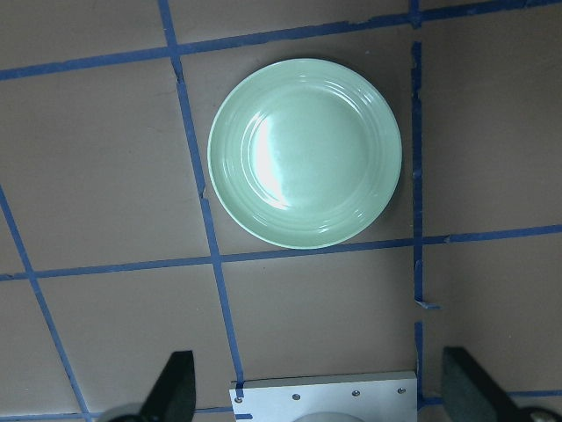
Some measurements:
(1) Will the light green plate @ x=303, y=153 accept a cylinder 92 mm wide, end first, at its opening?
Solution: Yes.
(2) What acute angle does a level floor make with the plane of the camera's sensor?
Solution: 21 deg.
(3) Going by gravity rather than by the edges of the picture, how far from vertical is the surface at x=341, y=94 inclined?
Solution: 75 deg.
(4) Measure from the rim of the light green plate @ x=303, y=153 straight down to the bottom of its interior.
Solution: 11 mm.
